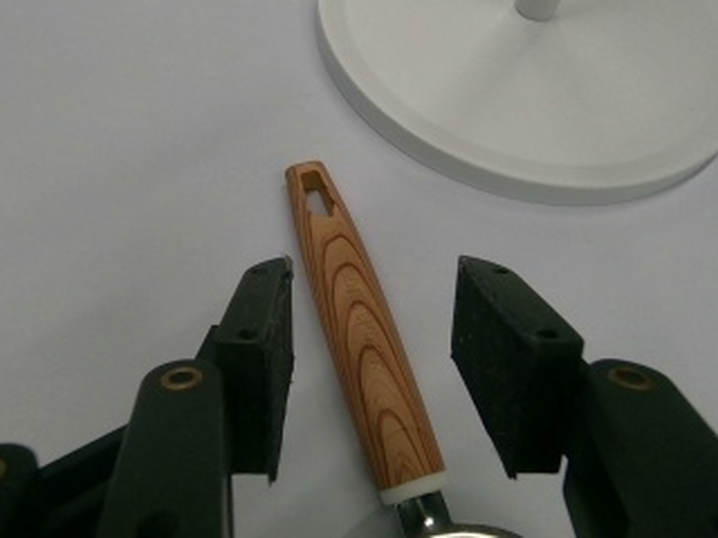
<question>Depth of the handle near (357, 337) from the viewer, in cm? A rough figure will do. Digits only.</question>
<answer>15</answer>
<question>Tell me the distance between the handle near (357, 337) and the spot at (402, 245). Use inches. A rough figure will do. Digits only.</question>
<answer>2</answer>
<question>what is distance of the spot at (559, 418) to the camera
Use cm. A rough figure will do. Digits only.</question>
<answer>8</answer>
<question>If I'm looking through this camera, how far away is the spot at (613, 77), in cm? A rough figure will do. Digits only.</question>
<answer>23</answer>
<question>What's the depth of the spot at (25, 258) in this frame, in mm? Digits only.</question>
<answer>166</answer>
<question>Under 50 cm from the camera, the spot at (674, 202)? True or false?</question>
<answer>true</answer>
